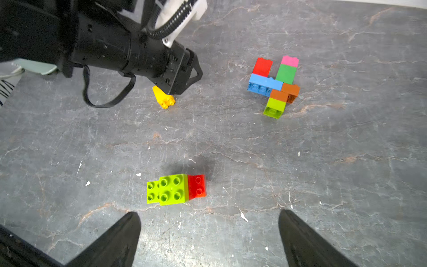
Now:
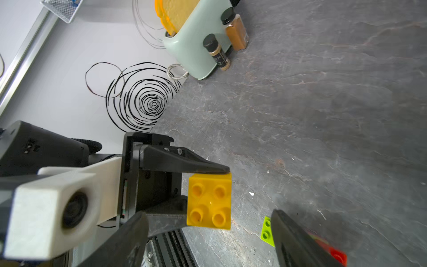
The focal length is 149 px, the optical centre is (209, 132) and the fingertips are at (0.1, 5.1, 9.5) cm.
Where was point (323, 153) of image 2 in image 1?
[184, 116]
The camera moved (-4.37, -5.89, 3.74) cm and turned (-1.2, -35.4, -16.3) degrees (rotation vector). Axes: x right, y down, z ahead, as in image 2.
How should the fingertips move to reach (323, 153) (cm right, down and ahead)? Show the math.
Match in image 1: (184, 116)
Lens distortion: small
Without the rotation = (184, 116) rotated by (1.2, 35.4, 16.3) degrees = (287, 118)
Disparity in x = 287 - 323 = -36 px
Pixels from centre = 287 - 209 = 78 px
Depth = (focal length * move right - pixels from centre * move ahead) / disparity = (149 * (-4.37) - 78 * 3.74) / (-36) = (-651.13 - 291.72) / (-36) = -942.85 / (-36) = 26.2 cm
Right of the camera ~ 20.1 cm
Down from the camera ~ 3.4 cm
From the fingertips = (right, down, depth) - fingertips = (20.1, 3.4, 26.2) - (0.1, 5.1, 9.5) = (20.0, -1.7, 16.7) cm
If I closed now, would that point be between the fingertips? no
